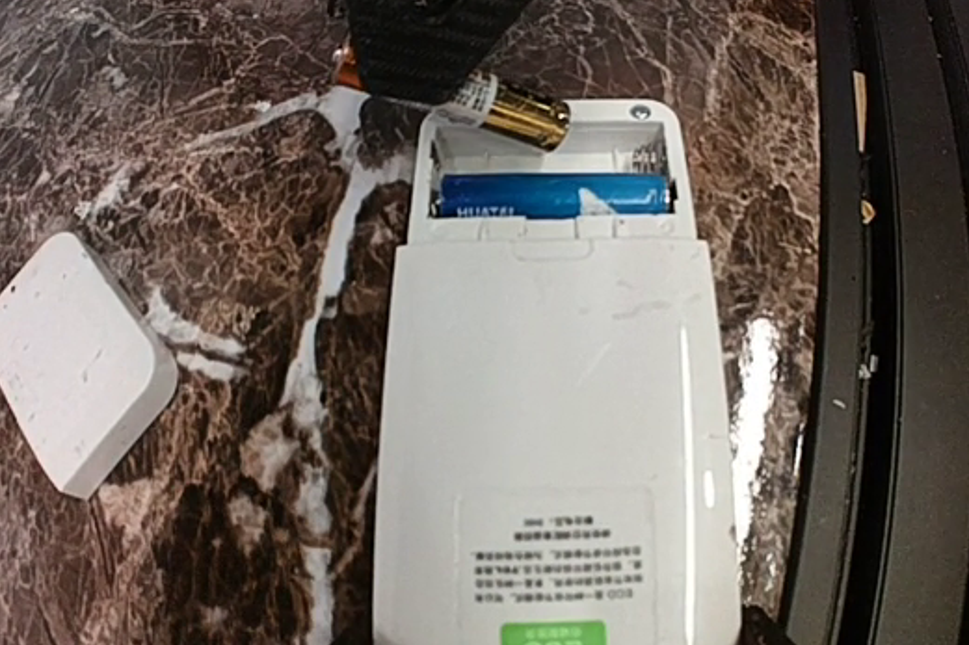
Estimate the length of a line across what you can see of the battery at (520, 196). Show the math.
True span: about 4.3 cm
Edge pixels: (439, 196), (670, 196)
Span in pixels = 670 - 439 = 231 px
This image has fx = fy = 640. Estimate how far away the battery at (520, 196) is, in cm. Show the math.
Depth = focal length * true span / span in pixels = 640 * 4.3 / 231 = 11.9 cm
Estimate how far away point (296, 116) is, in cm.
14.2
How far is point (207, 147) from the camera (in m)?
0.14
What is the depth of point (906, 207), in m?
0.13
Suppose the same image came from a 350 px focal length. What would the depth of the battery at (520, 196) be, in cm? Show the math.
Depth = focal length * true span / span in pixels = 350 * 4.3 / 231 = 6.5 cm
